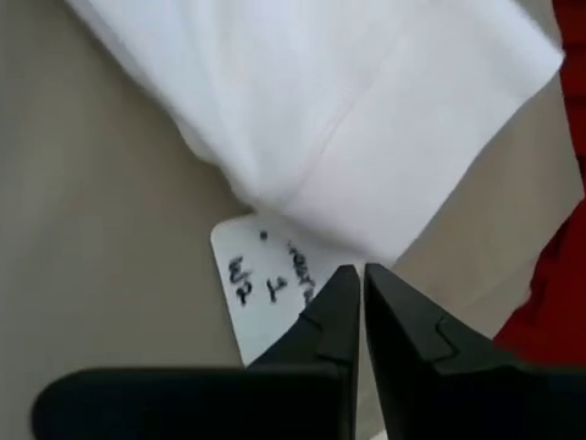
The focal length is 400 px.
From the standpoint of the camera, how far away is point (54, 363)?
0.316ft

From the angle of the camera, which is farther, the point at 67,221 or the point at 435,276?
the point at 435,276

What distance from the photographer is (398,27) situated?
0.340ft

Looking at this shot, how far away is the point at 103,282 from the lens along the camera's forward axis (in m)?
0.099

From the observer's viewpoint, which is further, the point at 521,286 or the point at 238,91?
the point at 521,286

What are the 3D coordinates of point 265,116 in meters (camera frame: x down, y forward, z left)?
(-0.025, 0.096, 0.006)

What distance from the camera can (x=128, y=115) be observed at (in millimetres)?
98

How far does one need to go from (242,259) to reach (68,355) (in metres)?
0.047

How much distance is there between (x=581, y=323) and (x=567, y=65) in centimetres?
13.5

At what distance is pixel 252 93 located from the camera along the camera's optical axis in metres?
0.095

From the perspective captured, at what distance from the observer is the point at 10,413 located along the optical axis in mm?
93

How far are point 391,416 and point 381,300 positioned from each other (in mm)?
22

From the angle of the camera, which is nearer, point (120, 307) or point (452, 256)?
point (120, 307)

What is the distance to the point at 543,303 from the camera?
7.14 inches

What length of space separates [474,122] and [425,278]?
5.7 cm

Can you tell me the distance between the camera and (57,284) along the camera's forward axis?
9.5 centimetres

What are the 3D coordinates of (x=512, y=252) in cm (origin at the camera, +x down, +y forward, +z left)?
(1.3, 15.4, -8.9)

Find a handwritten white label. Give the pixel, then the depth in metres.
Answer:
(264,275), 0.115 metres
